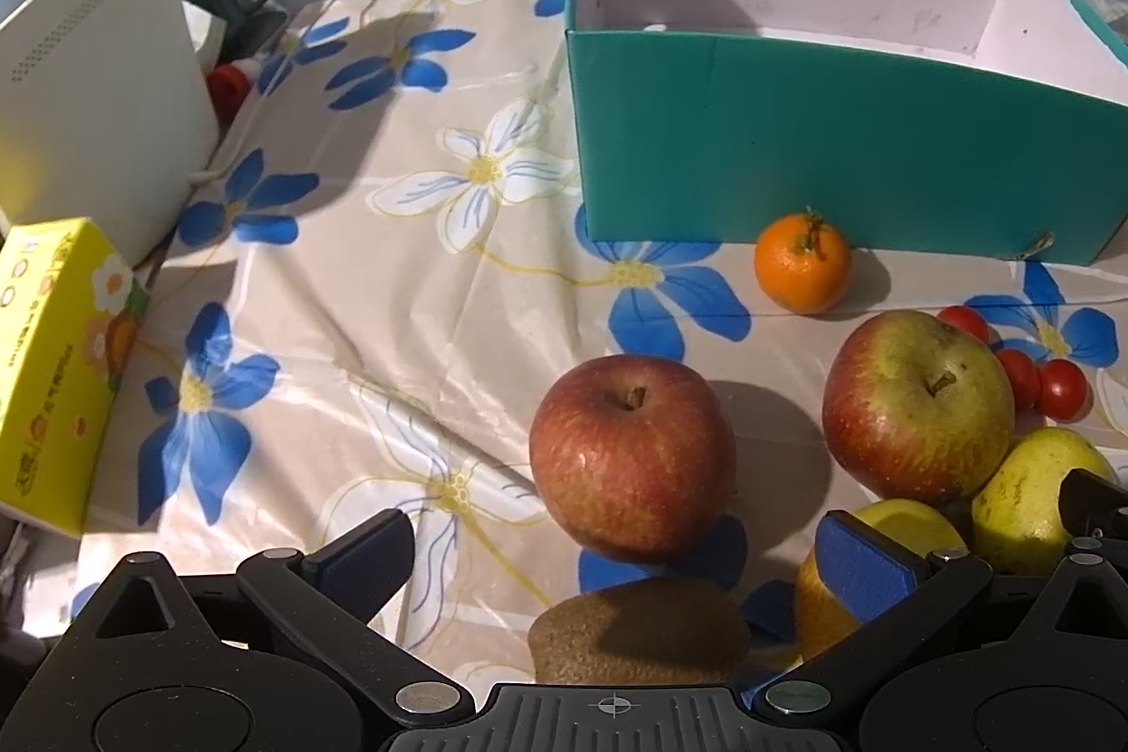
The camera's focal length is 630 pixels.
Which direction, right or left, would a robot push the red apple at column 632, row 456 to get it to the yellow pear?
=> right
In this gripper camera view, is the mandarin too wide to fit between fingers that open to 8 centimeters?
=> No
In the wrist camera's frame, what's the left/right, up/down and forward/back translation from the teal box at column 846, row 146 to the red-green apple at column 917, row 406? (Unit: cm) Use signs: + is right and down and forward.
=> (0.3, 9.7, -4.5)
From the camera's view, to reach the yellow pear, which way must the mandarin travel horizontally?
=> right
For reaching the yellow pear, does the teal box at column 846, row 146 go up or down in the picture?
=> down
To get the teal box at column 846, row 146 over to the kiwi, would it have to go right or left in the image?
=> left
